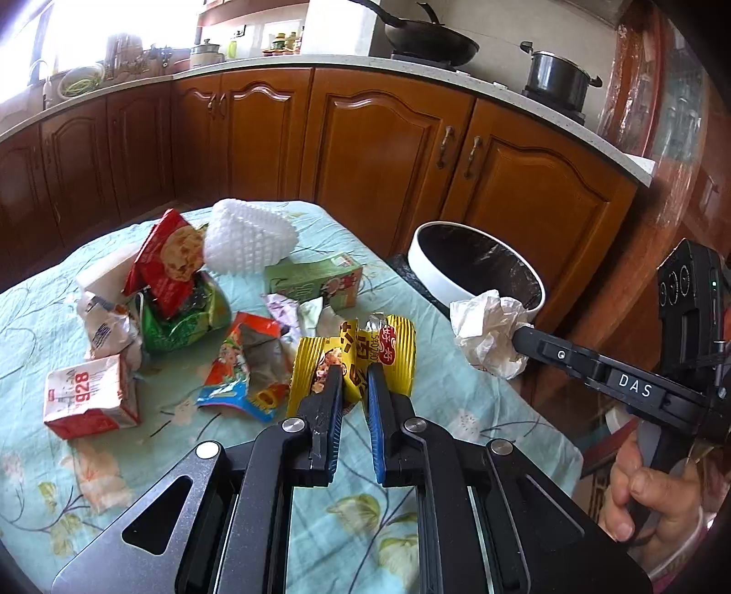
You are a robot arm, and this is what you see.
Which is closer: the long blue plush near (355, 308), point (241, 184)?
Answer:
There isn't a long blue plush in this view.
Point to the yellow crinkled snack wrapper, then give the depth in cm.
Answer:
(360, 352), 12.0 centimetres
